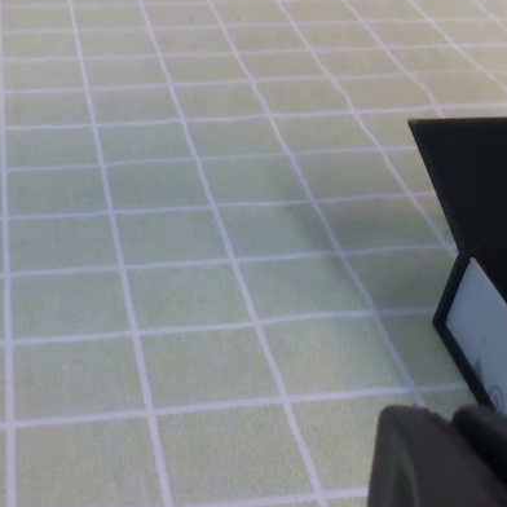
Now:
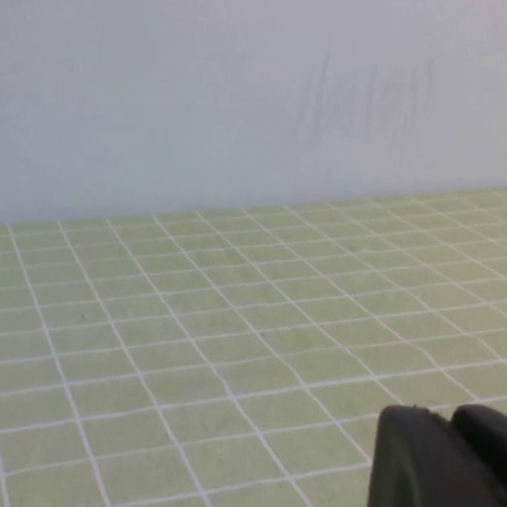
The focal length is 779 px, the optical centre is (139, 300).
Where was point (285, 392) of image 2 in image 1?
[413, 111]
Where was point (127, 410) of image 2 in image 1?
[236, 115]
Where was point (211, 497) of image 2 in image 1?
[323, 205]
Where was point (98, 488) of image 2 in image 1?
[203, 186]
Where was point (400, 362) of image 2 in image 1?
out of view
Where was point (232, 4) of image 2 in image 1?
out of view
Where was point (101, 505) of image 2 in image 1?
[205, 202]
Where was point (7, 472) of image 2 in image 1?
[107, 163]
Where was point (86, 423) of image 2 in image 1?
[191, 124]
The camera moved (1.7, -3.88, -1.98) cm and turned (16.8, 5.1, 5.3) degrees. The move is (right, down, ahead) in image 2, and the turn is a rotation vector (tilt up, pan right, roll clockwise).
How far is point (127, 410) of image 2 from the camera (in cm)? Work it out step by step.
Same point in image 1: (236, 115)
Lens distortion: small
Without the rotation = (236, 115) rotated by (-16.8, -5.1, -5.3) degrees = (158, 342)
Shift in y = 342 − 410 = -68 px
Pixels from centre = 342 − 300 = 42 px
Depth = (focal length × move down − pixels from centre × move ahead) ÷ shift = (779 × (-3.88) − 42 × (-1.98)) ÷ (-68) = (-3022.52 − (-83.16)) ÷ (-68) = -2939.36 ÷ (-68) = 43.2 cm
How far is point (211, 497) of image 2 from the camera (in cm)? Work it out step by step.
Same point in image 1: (323, 205)
Lens distortion: small
Without the rotation = (323, 205) rotated by (-16.8, -5.1, -5.3) degrees = (253, 421)
Shift in y = 421 − 497 = -76 px
Pixels from centre = 421 − 300 = 121 px
Depth = (focal length × move down − pixels from centre × move ahead) ÷ shift = (779 × (-3.88) − 121 × (-1.98)) ÷ (-76) = (-3022.52 − (-239.58)) ÷ (-76) = -2782.94 ÷ (-76) = 36.6 cm
